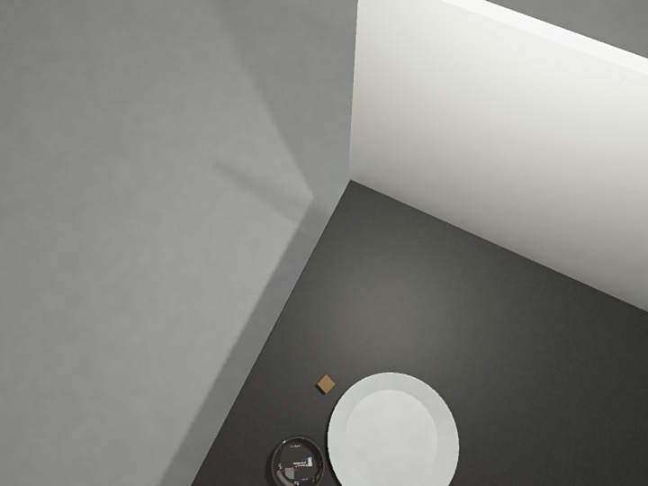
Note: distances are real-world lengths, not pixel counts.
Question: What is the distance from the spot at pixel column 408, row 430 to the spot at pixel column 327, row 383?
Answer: 198 mm

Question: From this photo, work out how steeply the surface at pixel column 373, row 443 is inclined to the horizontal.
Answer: 0 deg

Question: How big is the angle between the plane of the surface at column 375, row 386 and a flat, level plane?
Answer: 36 deg

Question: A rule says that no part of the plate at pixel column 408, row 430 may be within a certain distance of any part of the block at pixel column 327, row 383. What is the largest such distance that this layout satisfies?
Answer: 28 mm

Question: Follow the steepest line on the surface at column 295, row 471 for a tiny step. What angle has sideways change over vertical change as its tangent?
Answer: 90 deg

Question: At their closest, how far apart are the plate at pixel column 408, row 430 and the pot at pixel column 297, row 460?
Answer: 11 mm

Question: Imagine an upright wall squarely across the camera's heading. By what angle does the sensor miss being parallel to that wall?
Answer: 75 deg

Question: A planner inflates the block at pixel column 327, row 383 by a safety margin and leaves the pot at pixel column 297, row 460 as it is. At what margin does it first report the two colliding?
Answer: 92 mm

